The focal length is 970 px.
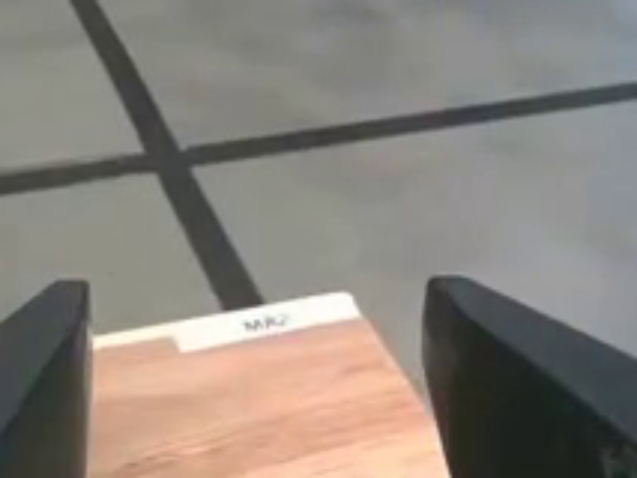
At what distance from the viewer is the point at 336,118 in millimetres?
2199

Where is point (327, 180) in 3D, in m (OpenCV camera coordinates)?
(0.011, -0.121, 1.991)

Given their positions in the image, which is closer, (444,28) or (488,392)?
(488,392)

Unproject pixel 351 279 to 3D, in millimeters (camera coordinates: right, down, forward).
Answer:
(50, 67, 1741)

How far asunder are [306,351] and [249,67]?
2.083 m

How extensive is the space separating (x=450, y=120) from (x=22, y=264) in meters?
1.038

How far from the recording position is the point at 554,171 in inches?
83.20

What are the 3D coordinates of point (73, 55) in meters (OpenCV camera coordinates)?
(-0.612, -0.458, 2.328)

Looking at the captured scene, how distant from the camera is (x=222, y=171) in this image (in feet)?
6.504

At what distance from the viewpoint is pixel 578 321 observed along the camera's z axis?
5.662ft

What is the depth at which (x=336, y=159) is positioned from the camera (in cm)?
205.9

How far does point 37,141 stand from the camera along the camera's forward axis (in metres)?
1.995

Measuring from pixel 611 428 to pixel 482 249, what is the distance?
1.806 meters

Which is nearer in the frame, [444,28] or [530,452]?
[530,452]

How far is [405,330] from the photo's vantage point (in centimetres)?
165.7

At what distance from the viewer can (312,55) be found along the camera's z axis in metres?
2.443

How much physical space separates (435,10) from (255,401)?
8.372ft

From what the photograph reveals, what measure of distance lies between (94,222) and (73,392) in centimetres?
175.0

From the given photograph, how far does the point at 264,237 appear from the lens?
1818 mm

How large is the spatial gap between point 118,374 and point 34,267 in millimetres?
1418
